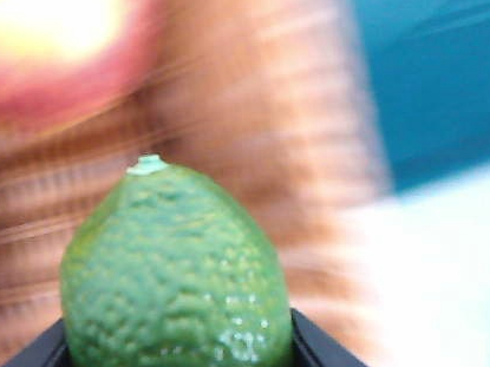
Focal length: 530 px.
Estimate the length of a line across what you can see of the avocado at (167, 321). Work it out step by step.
Physical size ≈ 4.3 cm
Edge pixels: (65, 330), (290, 311)
Apparent size = √((290 - 65)² + (330 - 311)²) = 226 px
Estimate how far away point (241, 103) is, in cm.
15.6
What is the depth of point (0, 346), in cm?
19.7
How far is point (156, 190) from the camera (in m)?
0.10
